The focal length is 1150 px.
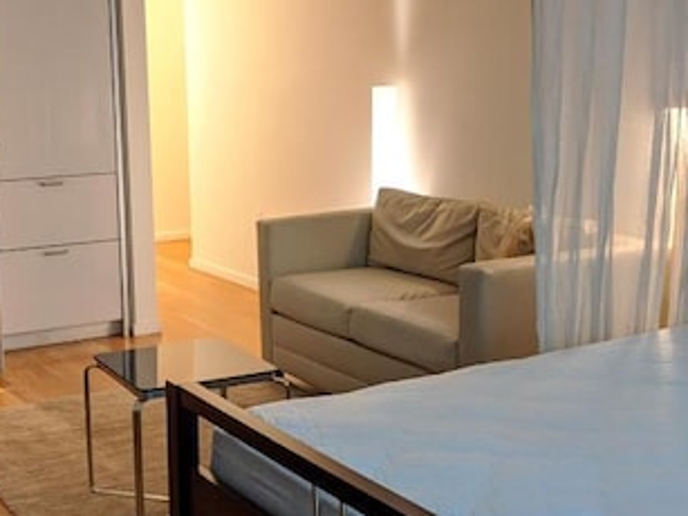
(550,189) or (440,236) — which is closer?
(550,189)

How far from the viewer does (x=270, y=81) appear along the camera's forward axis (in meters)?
6.57

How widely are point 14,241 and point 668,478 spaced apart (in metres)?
3.83

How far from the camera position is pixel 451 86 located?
516 centimetres

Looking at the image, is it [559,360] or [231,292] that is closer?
[559,360]

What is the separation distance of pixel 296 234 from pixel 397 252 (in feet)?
1.43

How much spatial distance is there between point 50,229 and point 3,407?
114 cm

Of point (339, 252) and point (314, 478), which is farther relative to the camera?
point (339, 252)

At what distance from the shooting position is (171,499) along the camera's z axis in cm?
268

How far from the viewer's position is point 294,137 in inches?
251

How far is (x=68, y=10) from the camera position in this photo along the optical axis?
5328 millimetres

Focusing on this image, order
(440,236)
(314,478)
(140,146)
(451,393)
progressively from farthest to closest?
(140,146)
(440,236)
(451,393)
(314,478)

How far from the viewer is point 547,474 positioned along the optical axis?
2.27 meters

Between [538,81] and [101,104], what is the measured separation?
2727mm

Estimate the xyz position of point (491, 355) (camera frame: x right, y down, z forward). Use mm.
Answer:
(469, 313, 3739)

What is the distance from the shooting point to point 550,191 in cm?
343

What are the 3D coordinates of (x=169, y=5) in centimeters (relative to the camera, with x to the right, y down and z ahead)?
(-130, -188, 845)

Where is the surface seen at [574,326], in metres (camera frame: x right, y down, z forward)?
(0.69, 0.21, 3.57)

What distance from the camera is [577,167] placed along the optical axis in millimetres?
3437

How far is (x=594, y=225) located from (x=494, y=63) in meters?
1.56

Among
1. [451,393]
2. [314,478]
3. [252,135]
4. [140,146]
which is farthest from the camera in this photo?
[252,135]

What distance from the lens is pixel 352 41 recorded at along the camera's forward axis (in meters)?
5.78

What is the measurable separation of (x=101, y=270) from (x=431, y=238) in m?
1.78
